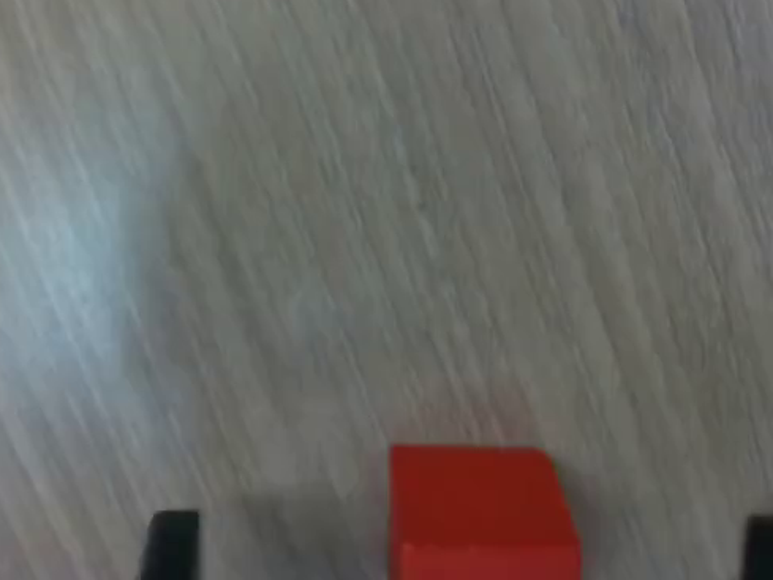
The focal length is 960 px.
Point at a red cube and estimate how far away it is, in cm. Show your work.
Location: (476, 512)
Edges: (391, 512), (568, 512)
Span in pixels = 568 − 391 = 177 px
Actual span ≈ 2.6 cm
Depth = focal length × actual span / span in pixels = 960 × 2.6 / 177 = 14.1 cm
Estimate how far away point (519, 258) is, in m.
0.150
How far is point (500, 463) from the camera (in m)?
0.156
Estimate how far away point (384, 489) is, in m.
0.164
